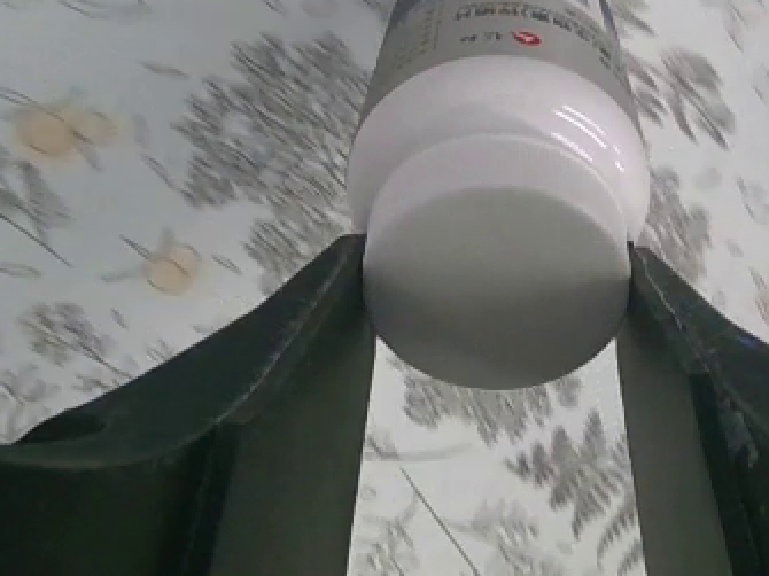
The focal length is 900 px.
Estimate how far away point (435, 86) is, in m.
0.137
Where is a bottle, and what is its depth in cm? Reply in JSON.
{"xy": [501, 173], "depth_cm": 12.3}
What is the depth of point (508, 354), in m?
0.134
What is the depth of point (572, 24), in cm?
15.6
